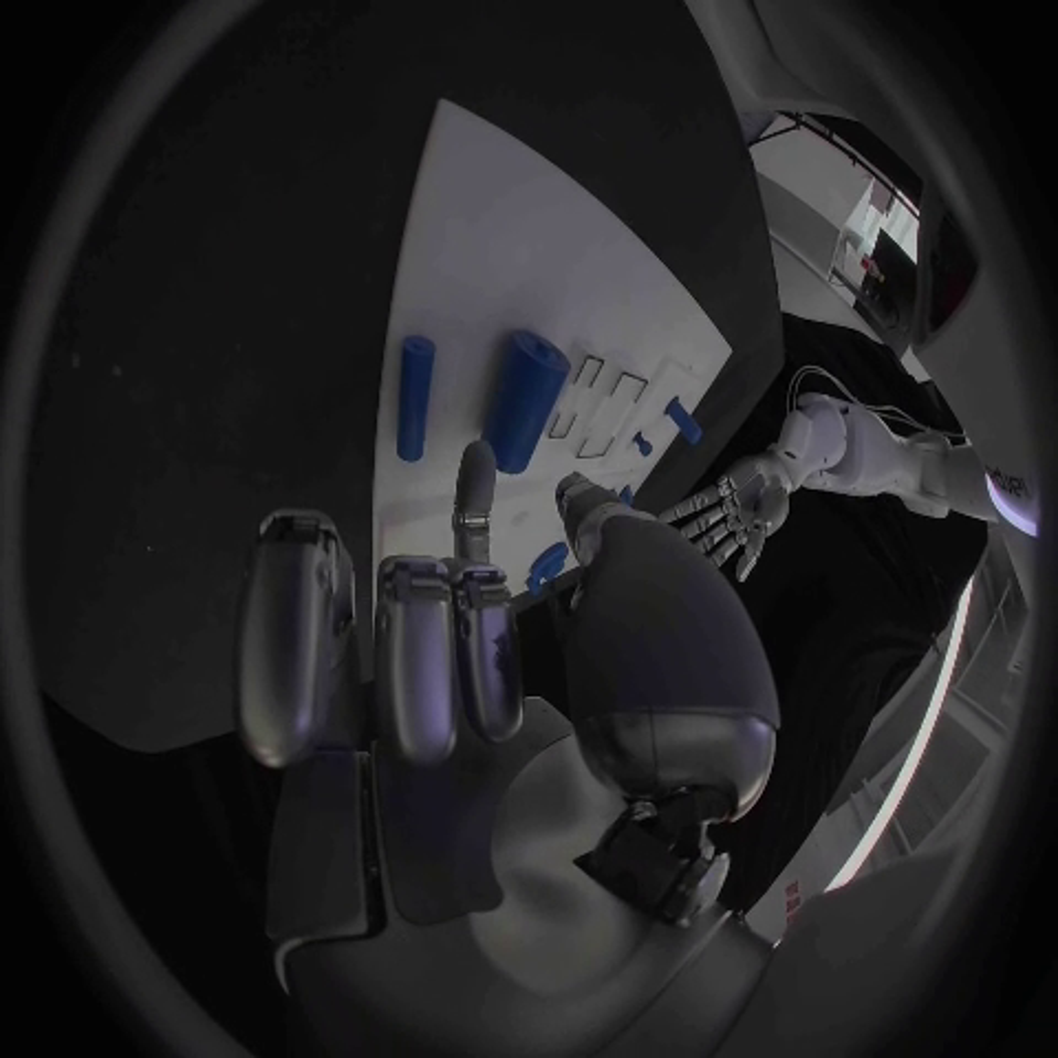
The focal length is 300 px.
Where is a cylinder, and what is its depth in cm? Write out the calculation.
Location: (523, 397)
Opposite edges: (492, 391), (548, 416)
Size in pixels = √((548 − 492)² + (416 − 391)²) = 61 px
Actual size ≈ 3.0 cm
Depth = focal length × actual size / size in pixels = 300 × 3.0 / 61 = 14.8 cm
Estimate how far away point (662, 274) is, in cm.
15.9
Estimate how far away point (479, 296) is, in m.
0.115
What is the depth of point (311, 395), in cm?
10.3
